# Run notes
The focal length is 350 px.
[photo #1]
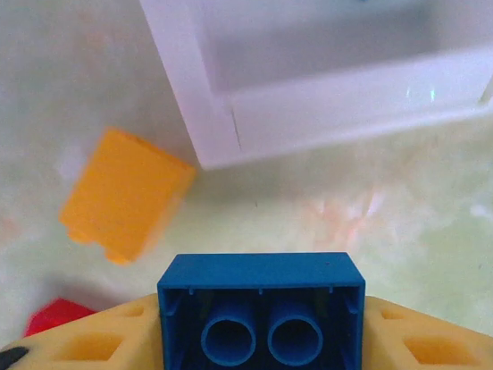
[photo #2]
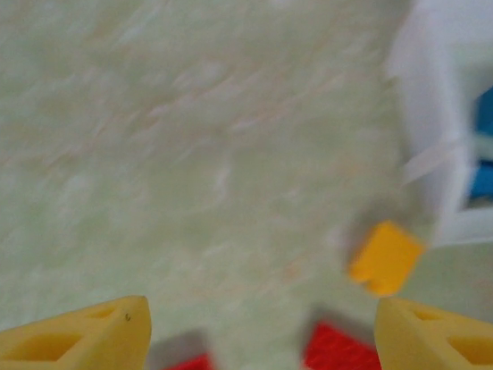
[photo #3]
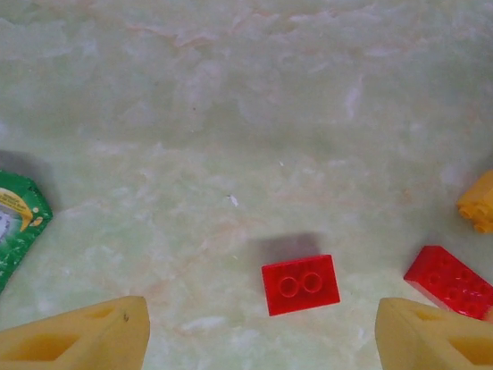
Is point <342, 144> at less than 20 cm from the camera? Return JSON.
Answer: {"estimate": false}
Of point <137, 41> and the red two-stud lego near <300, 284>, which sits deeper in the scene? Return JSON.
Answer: {"estimate": "point <137, 41>"}
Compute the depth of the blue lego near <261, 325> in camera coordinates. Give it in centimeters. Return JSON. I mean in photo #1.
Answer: {"estimate_cm": 8.7}
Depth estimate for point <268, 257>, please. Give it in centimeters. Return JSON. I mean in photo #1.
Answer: {"estimate_cm": 9.2}
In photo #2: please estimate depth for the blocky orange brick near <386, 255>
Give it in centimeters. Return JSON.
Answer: {"estimate_cm": 22.8}
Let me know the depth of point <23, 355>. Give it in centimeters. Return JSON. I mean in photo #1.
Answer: {"estimate_cm": 6.3}
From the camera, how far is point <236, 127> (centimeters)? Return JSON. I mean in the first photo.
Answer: {"estimate_cm": 11.6}
